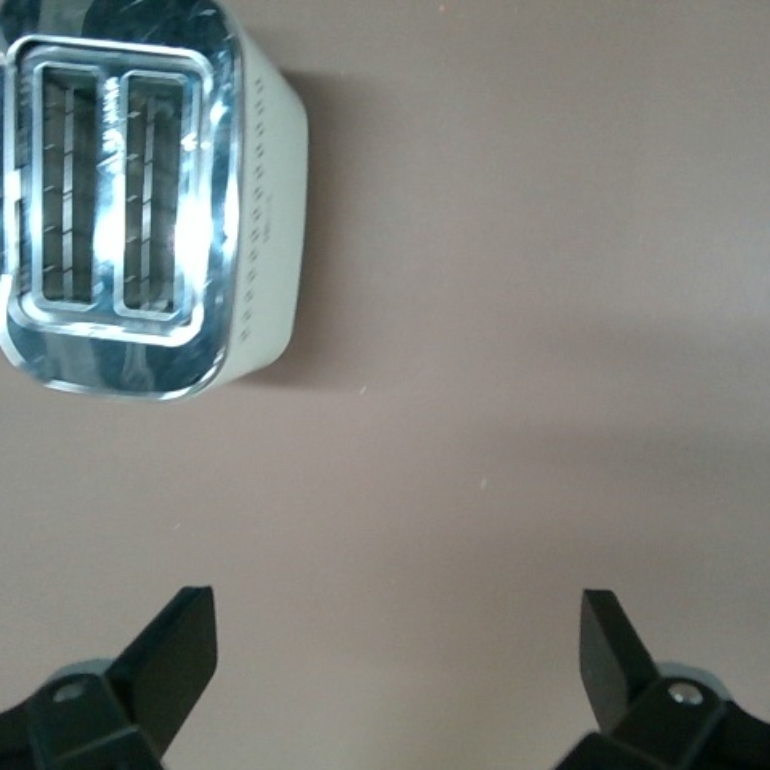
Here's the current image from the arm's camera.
How far is the toaster seen at x=143, y=201 from where the picture was taken (cm)?
39.9

how far sideways is the toaster seen at x=143, y=201 from the tool tip
(Unit: cm)
left by 17.9

From the hand camera, give the toaster seen at x=143, y=201's vertical offset from the gripper centerline. (Unit: cm)
up by 16.4

